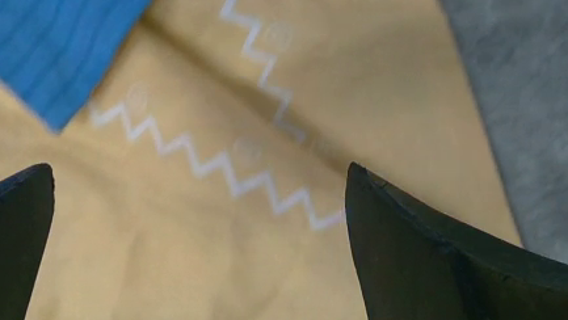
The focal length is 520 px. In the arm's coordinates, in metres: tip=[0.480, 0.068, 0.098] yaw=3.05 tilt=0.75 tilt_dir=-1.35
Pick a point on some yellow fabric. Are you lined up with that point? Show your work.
Yellow fabric: pixel (197, 307)
Going straight down, the gripper lands at: (248, 134)
Gap right in the image ≈ -0.022 m
Gap up in the image ≈ -0.080 m
Image right, in the arm's axes = (cos(yaw), sin(yaw)) = (cos(3.05), sin(3.05)) = (-0.996, 0.091)
Image up, in the arm's axes = (-sin(yaw), cos(yaw)) = (-0.091, -0.996)
Move = gap right * image right + gap up * image up = -0.022 * (-0.996, 0.091) + (-0.080) * (-0.091, -0.996) = (0.029, 0.078) m
Target = tip + move = (0.480, 0.068) + (0.029, 0.078) = (0.509, 0.146) m
Length of the move = sqrt(0.029^2 + 0.078^2) = 0.083 m
Lined up (within 0.02 m)? 0.083 >= 0.02, so no
